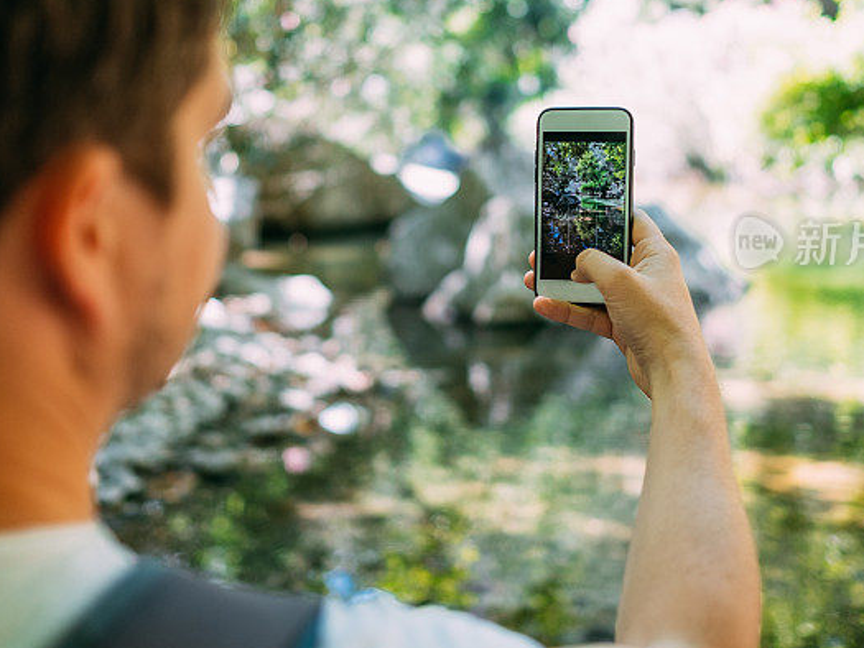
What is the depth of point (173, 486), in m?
3.648
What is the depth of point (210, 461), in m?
3.857
